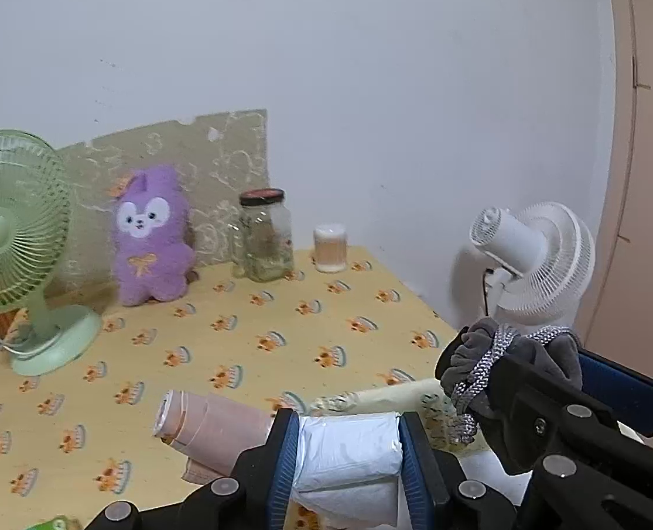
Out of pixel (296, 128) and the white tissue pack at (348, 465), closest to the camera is the white tissue pack at (348, 465).
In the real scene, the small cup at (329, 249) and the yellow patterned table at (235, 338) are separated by 231 mm, point to point.
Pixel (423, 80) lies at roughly 658 mm from the camera.
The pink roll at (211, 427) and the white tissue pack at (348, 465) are 45 mm apart.
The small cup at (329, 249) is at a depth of 597 mm.
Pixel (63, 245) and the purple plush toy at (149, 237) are 152 mm apart.
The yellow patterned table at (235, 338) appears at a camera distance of 436 mm.
